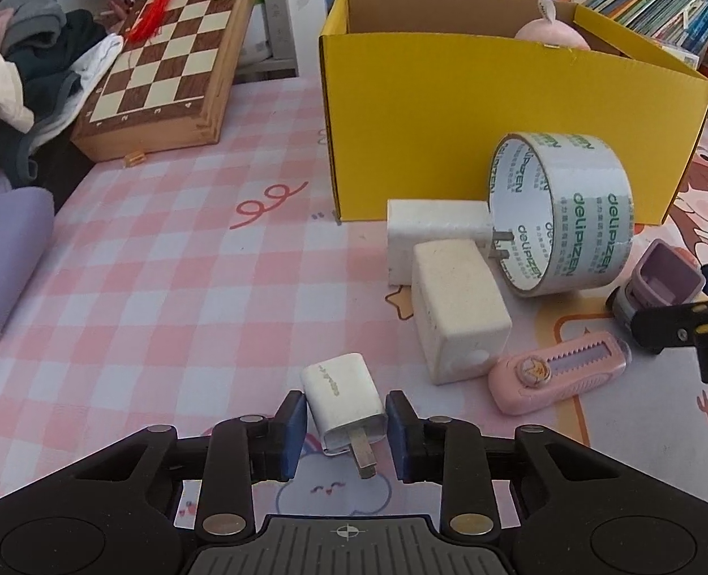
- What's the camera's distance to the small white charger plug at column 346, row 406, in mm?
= 139
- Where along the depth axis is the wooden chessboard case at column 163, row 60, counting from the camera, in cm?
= 33.3
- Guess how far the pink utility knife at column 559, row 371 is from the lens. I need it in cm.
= 16.7
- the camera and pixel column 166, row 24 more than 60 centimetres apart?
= no
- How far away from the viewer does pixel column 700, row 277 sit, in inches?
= 6.2
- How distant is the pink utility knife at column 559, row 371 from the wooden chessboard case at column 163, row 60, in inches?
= 16.1
